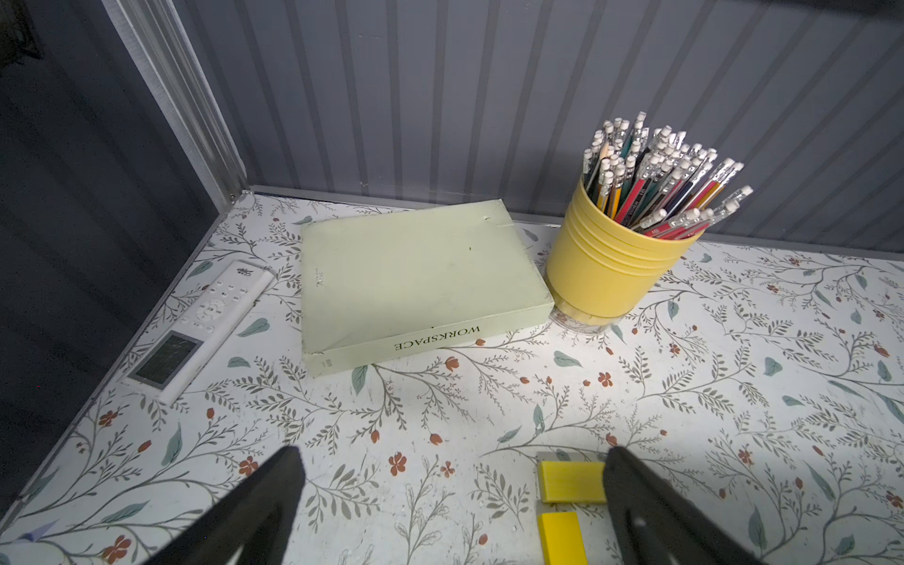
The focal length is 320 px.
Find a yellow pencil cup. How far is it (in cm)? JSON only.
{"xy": [607, 263], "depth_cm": 29.6}
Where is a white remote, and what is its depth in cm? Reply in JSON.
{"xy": [186, 346], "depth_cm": 31.5}
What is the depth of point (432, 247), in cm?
39.2
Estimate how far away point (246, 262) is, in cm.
40.4
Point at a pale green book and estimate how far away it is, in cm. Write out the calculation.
Location: (415, 281)
Edges: (302, 301), (530, 258)
Size in the image = √((530 − 302)² + (301 − 258)²) = 232 px
True size ≈ 26.5 cm
Depth = focal length × true size / size in the image = 320 × 26.5 / 232 = 36.6 cm
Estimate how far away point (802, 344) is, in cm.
40.6
